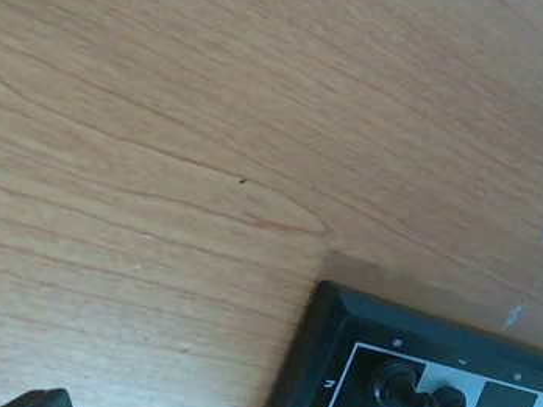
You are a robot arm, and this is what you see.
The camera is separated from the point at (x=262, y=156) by 20 cm.
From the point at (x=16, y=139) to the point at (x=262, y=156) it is 7 cm.
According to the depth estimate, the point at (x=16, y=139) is 18 cm from the camera.
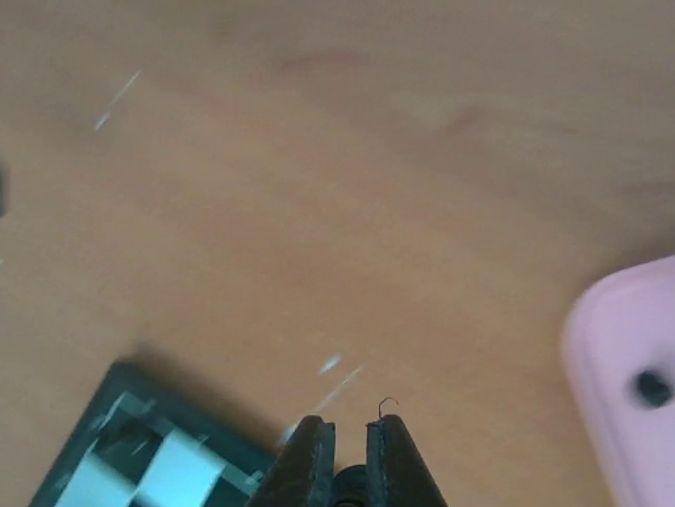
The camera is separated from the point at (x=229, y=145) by 29 cm.
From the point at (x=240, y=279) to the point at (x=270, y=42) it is 14 cm.
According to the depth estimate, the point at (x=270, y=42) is 31 cm from the camera.
